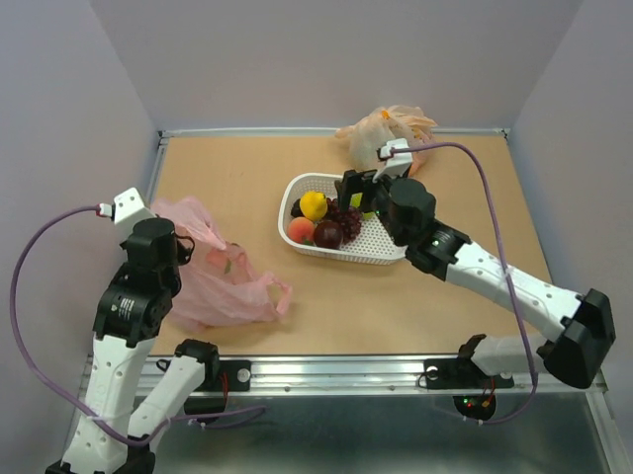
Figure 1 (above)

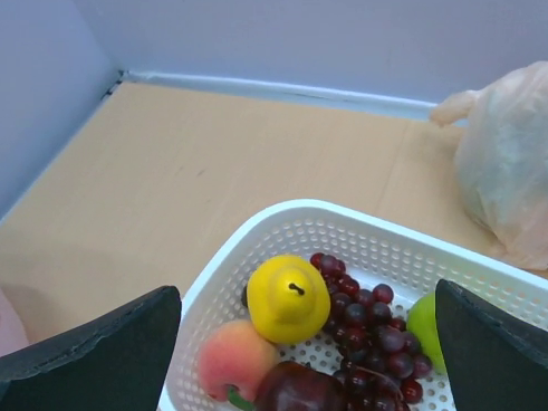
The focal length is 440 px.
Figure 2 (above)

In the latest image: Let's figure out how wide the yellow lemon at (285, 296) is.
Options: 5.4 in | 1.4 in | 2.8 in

2.8 in

